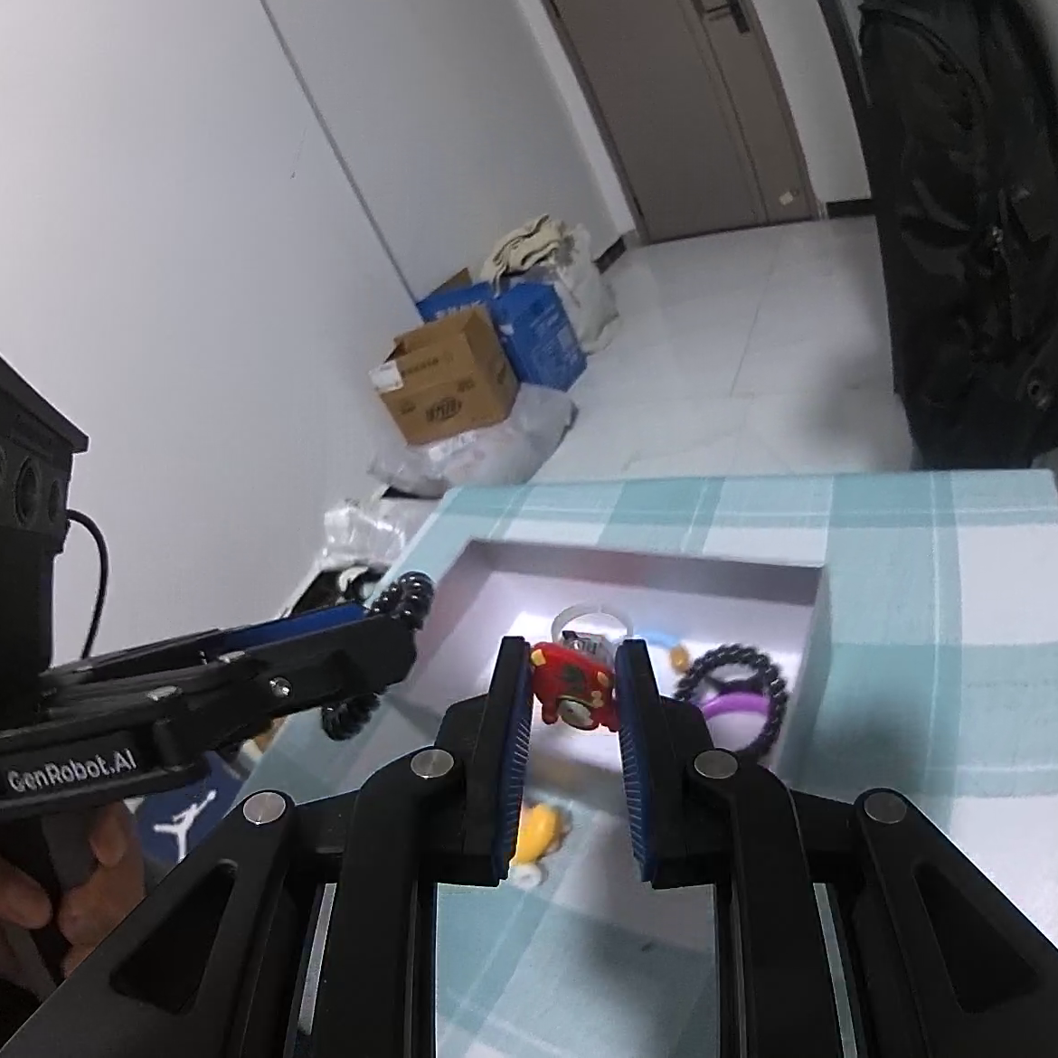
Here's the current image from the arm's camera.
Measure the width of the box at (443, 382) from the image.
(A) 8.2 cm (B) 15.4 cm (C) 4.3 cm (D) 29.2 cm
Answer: D
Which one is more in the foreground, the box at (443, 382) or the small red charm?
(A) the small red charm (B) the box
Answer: A
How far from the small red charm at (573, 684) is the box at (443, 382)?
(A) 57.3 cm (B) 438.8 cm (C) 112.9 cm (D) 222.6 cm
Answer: C
